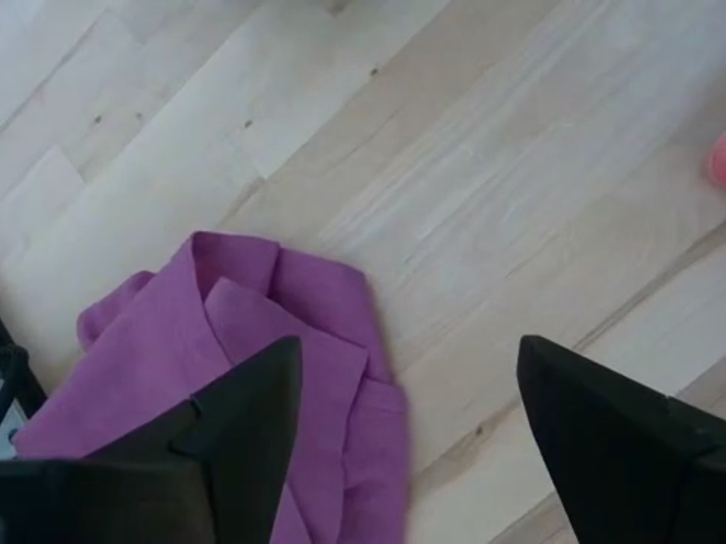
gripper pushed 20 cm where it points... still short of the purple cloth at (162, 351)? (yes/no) no
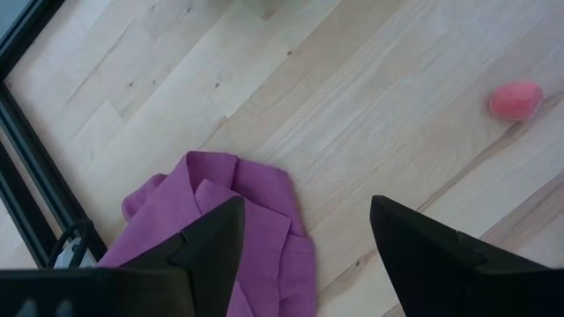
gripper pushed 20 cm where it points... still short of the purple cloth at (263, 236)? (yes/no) no
